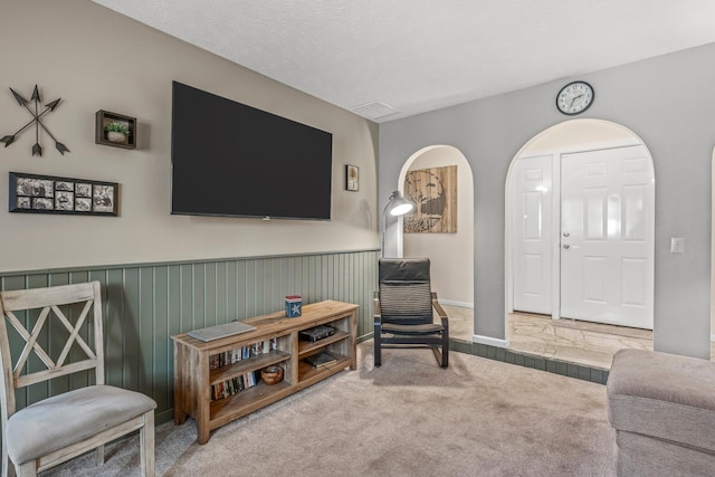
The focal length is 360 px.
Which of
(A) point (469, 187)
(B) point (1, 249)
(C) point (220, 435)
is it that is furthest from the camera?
(A) point (469, 187)

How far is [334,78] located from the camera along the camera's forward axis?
114 inches

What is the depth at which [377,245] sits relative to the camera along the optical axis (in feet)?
13.3

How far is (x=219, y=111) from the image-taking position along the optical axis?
237 cm

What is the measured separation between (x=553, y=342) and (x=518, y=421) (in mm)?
1582

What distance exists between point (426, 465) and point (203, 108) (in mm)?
2405

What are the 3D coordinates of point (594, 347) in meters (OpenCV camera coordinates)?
(2.20, 1.01, 3.33)

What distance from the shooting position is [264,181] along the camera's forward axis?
2680mm

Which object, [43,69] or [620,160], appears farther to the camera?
[620,160]

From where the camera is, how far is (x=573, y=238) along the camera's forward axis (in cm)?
427

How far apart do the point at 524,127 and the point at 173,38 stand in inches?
110

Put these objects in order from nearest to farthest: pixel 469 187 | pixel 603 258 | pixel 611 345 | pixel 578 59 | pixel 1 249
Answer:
pixel 1 249
pixel 578 59
pixel 611 345
pixel 603 258
pixel 469 187

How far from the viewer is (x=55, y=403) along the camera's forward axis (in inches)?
60.4

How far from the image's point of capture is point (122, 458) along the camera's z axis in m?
1.86

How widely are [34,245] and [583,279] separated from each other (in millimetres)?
4927

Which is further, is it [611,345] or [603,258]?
[603,258]

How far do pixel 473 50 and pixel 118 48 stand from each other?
2211 mm

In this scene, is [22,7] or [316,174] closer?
[22,7]

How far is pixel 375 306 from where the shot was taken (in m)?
3.23

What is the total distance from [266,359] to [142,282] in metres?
0.92

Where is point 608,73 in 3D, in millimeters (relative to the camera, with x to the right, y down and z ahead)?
(1919, -1265, 2752)

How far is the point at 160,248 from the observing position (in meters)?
2.23

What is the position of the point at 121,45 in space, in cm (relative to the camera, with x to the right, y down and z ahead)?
(-135, -111, 206)
